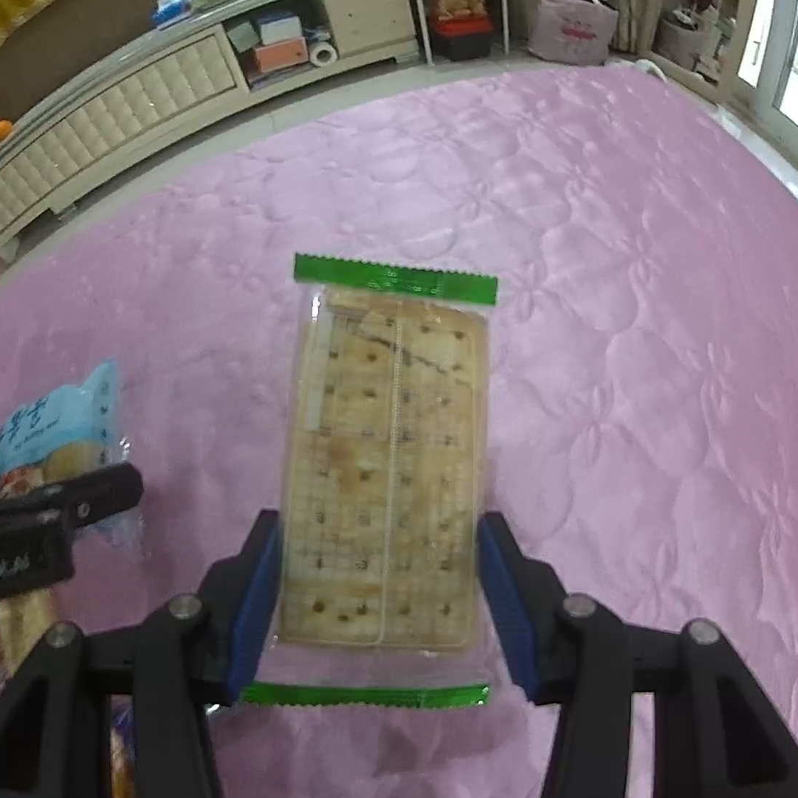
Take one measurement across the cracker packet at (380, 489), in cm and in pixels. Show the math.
Real size ≈ 5.4 cm
Opposite edges: (284, 479), (481, 501)
Apparent size = √((481 − 284)² + (501 − 479)²) = 198 px
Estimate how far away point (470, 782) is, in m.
0.123
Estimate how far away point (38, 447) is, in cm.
14.3
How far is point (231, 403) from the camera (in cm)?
21.2
